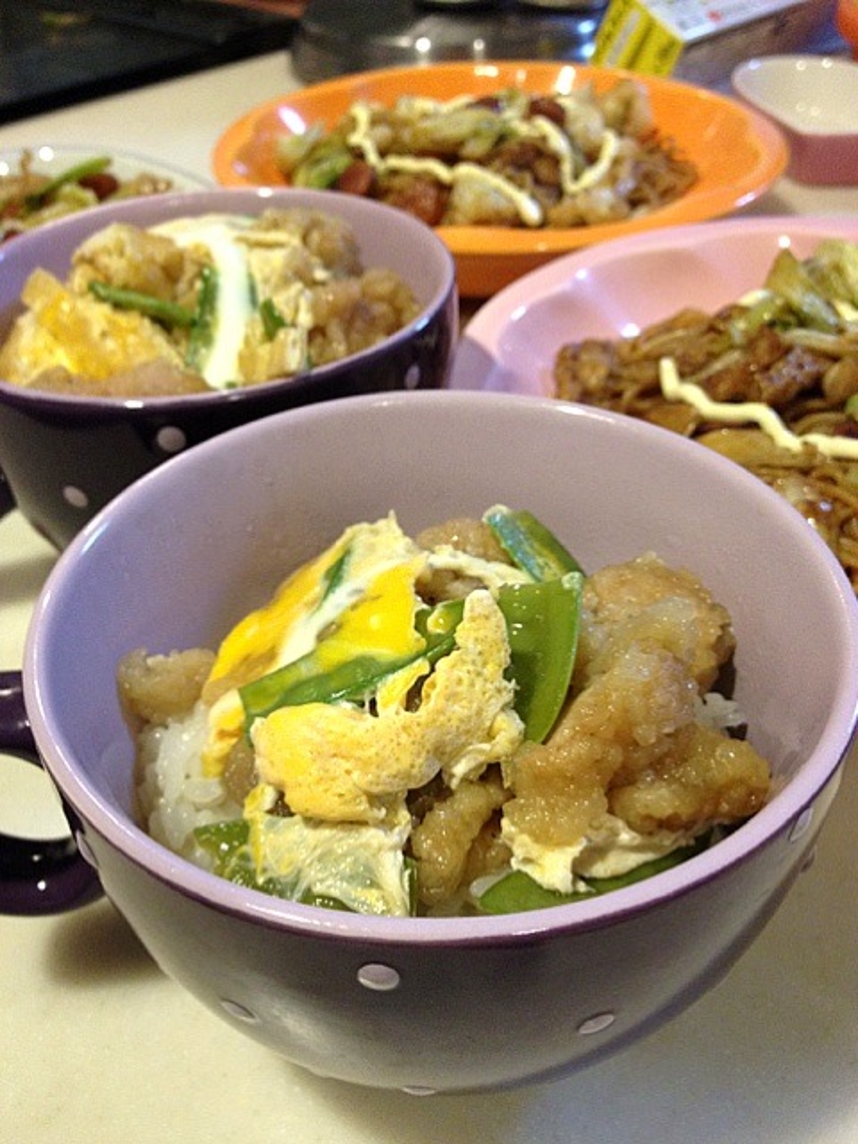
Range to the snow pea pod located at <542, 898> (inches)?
10.8 in.

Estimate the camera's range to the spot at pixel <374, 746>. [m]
0.280 m.

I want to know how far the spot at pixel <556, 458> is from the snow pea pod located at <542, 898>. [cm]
9.9 cm.

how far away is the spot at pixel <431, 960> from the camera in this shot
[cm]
24.1 cm.

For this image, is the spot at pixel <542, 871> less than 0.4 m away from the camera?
Yes.

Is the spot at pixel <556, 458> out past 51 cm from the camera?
No.

